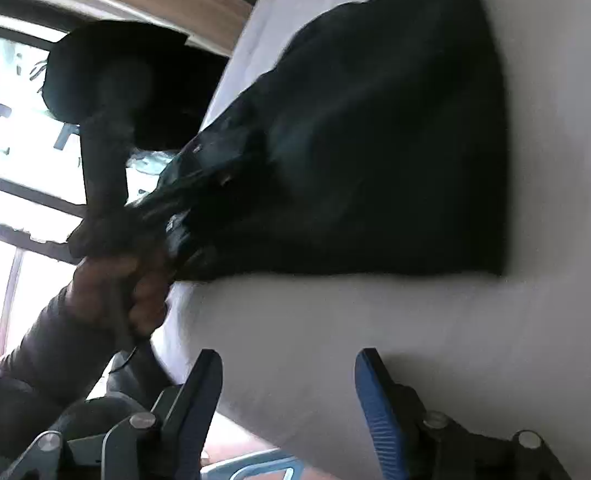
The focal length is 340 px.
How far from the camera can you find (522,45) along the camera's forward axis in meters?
0.137

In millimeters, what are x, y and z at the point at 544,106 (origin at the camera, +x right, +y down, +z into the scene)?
(122, -68, 123)

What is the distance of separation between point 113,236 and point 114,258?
0.74 inches

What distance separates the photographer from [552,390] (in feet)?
0.287

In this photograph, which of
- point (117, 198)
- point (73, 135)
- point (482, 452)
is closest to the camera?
point (482, 452)

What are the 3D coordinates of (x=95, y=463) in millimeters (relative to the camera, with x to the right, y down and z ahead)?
(-52, 57, 62)

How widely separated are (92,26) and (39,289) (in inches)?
81.54

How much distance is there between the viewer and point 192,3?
4.534 feet

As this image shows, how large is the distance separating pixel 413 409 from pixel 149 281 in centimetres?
23.1

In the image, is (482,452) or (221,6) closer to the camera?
(482,452)

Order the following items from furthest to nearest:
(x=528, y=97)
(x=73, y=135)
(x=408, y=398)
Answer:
(x=73, y=135) → (x=528, y=97) → (x=408, y=398)

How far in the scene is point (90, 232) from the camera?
0.803 feet

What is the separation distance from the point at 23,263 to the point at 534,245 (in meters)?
2.913

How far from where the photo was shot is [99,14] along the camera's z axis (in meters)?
1.176

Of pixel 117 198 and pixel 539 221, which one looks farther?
pixel 117 198

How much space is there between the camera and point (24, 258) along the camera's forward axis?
6.583ft

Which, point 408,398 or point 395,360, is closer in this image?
point 408,398

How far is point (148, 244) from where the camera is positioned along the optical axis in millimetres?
264

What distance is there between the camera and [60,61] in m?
0.884

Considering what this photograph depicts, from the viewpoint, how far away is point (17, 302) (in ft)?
6.349

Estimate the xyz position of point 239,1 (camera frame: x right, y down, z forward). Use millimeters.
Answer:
(-300, -1369, 1552)

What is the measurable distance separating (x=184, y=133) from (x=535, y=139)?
1208mm
